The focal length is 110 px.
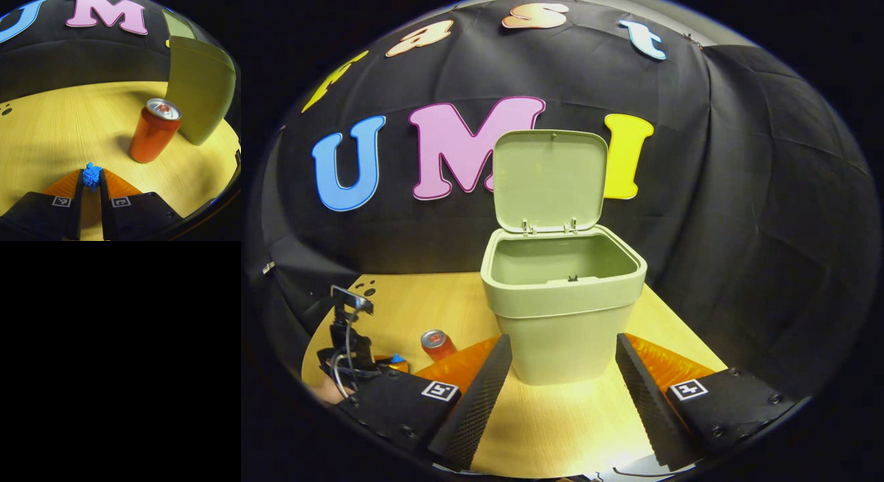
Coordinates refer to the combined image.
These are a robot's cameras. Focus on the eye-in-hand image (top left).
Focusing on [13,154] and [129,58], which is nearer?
[13,154]

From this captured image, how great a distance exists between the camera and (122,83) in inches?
21.14

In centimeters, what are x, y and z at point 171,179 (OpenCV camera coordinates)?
(10.9, 12.3, 16.3)

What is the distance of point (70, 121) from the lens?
25.4cm

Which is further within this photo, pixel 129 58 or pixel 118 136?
pixel 129 58

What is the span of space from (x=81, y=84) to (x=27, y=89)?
0.255 metres

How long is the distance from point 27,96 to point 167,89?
1.882 feet

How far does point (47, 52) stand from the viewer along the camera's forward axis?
0.251 meters

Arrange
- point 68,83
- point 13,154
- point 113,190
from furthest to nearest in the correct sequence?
point 68,83
point 13,154
point 113,190

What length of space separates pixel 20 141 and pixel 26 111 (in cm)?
15.5

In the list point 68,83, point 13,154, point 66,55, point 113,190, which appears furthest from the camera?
point 68,83

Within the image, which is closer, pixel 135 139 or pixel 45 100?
pixel 135 139

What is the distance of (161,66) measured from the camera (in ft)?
1.561

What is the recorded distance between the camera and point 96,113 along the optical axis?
0.298 metres

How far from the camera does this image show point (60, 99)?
342mm

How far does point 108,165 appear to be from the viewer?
0.574 ft

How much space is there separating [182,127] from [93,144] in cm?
24.7

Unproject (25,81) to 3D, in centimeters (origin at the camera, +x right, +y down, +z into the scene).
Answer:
(-37.4, -19.5, 28.3)

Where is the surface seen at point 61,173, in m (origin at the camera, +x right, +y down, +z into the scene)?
(-0.094, 0.104, 0.142)

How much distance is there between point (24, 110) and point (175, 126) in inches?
16.79

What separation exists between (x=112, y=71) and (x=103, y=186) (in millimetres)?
504

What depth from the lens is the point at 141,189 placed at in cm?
14.4

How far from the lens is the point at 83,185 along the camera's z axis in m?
0.102
